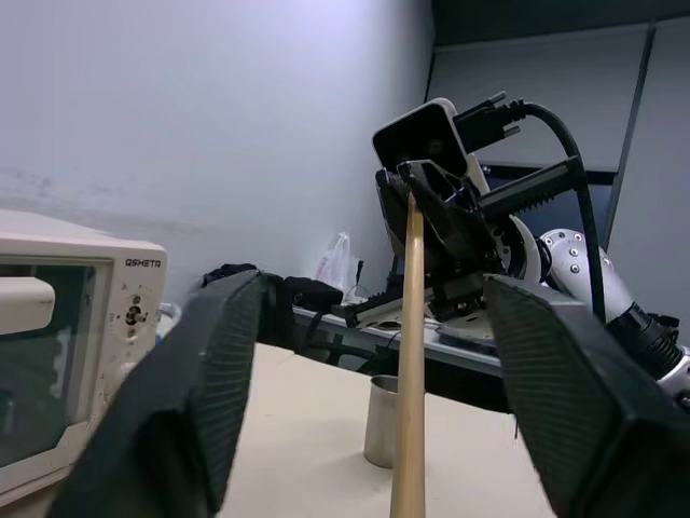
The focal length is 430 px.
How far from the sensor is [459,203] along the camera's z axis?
8.00 inches

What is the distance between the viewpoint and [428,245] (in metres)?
0.21

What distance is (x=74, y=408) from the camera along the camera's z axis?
1.097ft

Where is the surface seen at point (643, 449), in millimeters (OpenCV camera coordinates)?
(47, 29, 64)

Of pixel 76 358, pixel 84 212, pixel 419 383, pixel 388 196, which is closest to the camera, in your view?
pixel 419 383

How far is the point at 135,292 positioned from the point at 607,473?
355 mm

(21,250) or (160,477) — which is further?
(21,250)

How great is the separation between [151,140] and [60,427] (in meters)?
0.73

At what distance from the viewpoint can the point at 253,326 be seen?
0.313ft

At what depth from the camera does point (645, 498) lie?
6.6 cm

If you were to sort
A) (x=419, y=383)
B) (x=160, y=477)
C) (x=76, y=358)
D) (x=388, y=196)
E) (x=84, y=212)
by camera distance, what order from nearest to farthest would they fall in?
(x=160, y=477) → (x=419, y=383) → (x=388, y=196) → (x=76, y=358) → (x=84, y=212)

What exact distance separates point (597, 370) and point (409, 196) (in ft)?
0.46

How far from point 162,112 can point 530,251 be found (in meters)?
0.90

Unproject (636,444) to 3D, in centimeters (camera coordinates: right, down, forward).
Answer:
(4.6, 2.8, 6.4)

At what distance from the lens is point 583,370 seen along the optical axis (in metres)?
0.07

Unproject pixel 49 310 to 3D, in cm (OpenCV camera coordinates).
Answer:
(-17.5, 2.9, 25.7)

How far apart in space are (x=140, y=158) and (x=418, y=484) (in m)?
0.96

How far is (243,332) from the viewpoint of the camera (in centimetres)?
8.7

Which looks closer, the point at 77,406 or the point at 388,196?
the point at 388,196

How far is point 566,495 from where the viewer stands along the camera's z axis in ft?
0.24

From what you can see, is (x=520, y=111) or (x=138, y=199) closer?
(x=520, y=111)

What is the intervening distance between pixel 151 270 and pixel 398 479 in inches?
12.56

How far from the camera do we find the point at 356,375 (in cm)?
85.4
